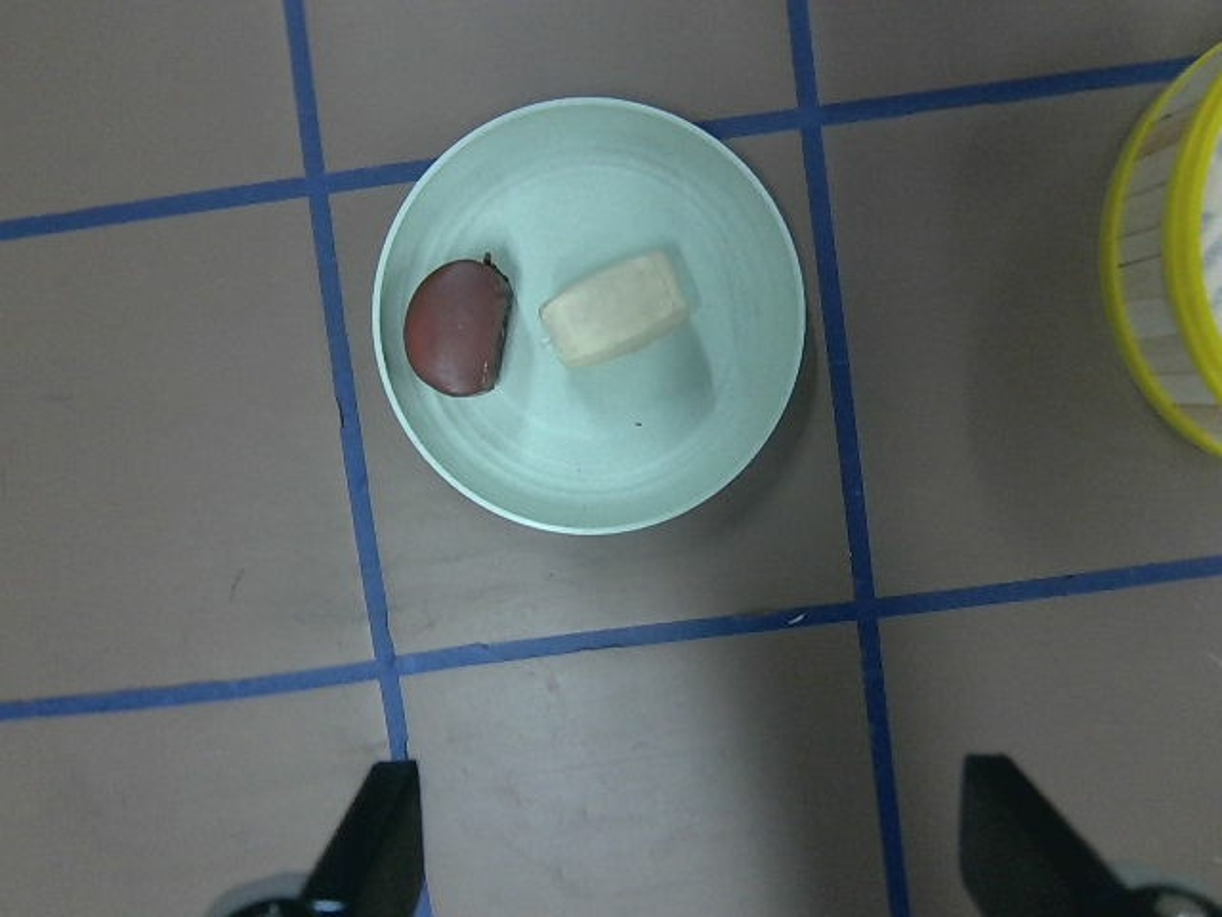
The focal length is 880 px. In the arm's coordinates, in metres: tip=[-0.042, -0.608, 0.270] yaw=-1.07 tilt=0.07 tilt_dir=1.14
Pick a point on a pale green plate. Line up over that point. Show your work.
Pale green plate: at (569, 186)
Spot straight below the gripper: (667, 551)
Gap right in the image ≈ -0.045 m
Gap up in the image ≈ 0.178 m
Image right, in the arm's axes = (cos(yaw), sin(yaw)) = (cos(-1.07), sin(-1.07)) = (0.480, -0.877)
Image up, in the arm's axes = (-sin(yaw), cos(yaw)) = (0.877, 0.480)
Move = gap right · image right + gap up · image up = -0.045 · (0.480, -0.877) + 0.178 · (0.877, 0.480) = (0.135, 0.125) m
Target = tip + move = (-0.042, -0.608) + (0.135, 0.125) = (0.093, -0.483) m
Distance to move = √(0.135² + 0.125²) = 0.184 m
Lined up before moving (within 0.02 m)? 0.184 ≥ 0.02, so no
